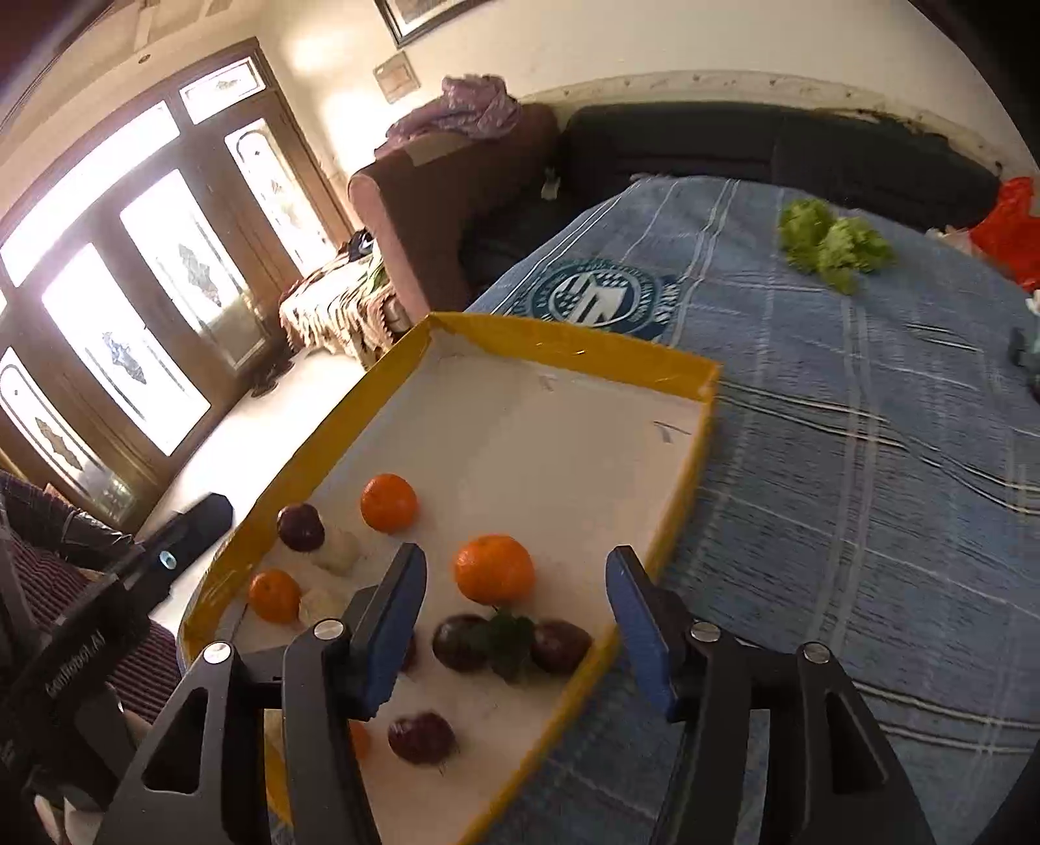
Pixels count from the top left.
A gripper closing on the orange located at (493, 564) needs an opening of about 3.7 centimetres.
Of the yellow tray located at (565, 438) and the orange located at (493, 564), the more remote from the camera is the yellow tray.
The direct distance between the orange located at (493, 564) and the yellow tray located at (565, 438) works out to 9.8 centimetres.
